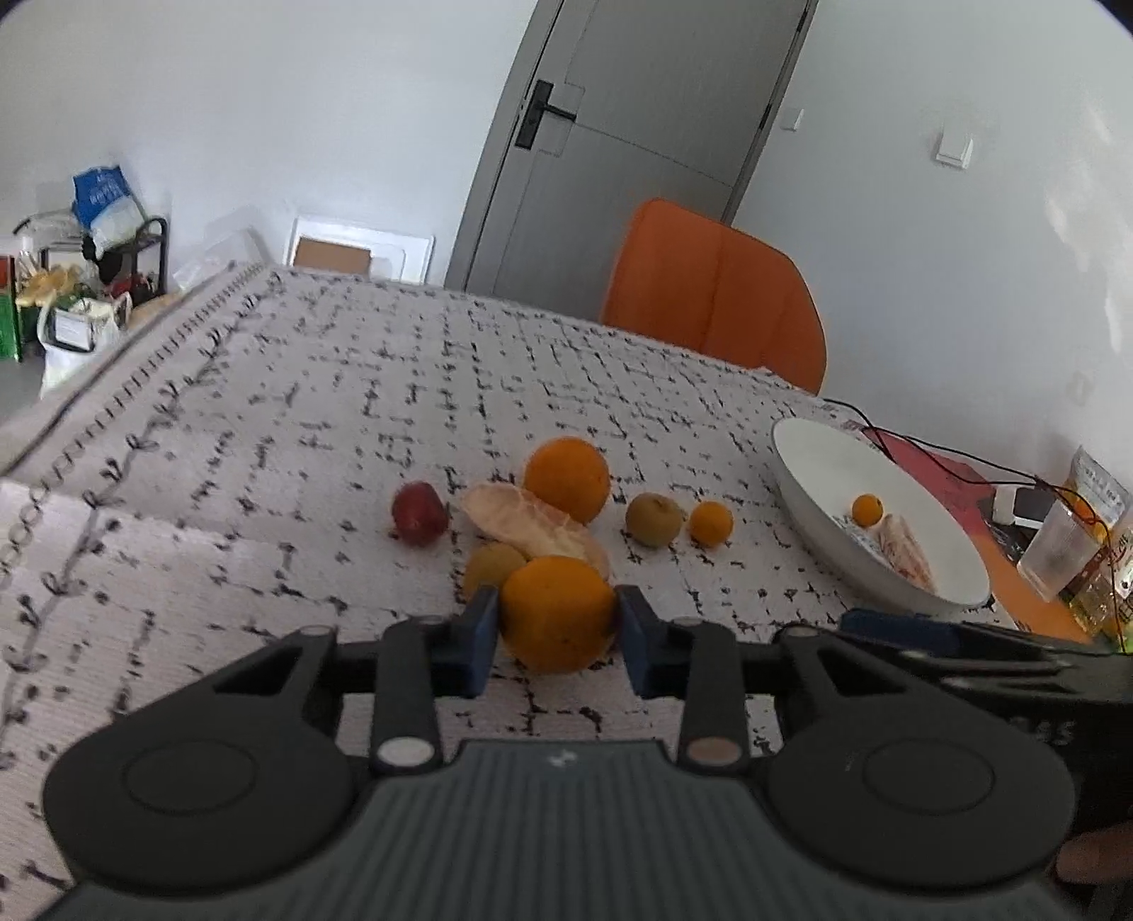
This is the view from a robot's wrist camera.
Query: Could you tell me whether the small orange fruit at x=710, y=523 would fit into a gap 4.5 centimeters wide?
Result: Yes.
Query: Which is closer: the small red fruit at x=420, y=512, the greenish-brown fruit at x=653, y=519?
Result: The small red fruit is closer to the camera.
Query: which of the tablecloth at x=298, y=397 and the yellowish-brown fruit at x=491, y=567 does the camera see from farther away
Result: That's the tablecloth.
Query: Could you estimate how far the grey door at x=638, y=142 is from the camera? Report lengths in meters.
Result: Roughly 1.468 meters from the viewpoint.
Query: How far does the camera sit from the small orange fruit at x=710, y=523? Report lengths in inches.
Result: The camera is 10.7 inches from the small orange fruit at x=710, y=523.
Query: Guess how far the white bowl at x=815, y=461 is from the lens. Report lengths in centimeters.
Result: About 38.4 centimeters.
